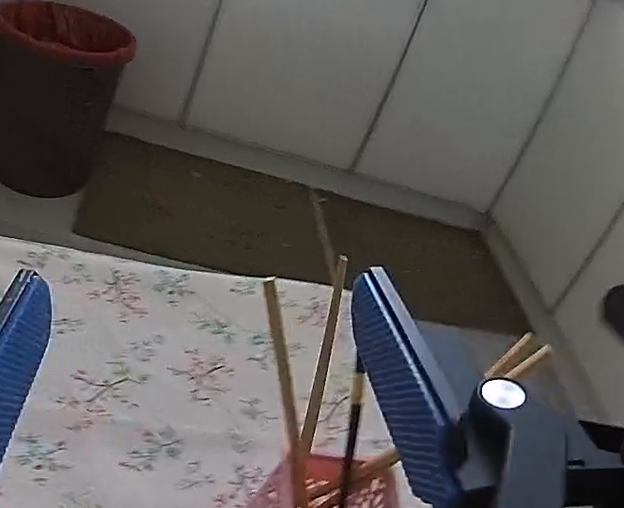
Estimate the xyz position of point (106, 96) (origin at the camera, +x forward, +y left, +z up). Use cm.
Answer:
(90.8, 34.5, 26.2)

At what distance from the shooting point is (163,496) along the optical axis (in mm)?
383

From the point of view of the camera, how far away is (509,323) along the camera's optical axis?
1247 millimetres

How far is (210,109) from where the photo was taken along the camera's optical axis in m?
1.188

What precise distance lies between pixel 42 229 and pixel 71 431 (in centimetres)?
61.1

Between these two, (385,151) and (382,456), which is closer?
(382,456)

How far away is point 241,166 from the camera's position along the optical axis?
1302 millimetres

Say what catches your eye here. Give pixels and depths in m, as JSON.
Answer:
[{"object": "floral tablecloth", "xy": [112, 368], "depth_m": 0.446}, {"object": "dark bin", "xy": [56, 95], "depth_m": 0.835}]

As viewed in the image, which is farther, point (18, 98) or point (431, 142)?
point (431, 142)

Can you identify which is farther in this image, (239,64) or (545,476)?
(239,64)

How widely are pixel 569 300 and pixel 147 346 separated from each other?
0.927 meters

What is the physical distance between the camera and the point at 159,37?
3.499ft

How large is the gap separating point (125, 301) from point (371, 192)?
95.4 centimetres

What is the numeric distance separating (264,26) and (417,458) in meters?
1.102

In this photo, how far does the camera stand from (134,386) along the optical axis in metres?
0.442

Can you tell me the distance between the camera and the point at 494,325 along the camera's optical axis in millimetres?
1215

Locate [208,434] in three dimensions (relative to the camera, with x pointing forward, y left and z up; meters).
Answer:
(0.440, 0.076, -0.145)

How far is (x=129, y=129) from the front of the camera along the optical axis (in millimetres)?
1193
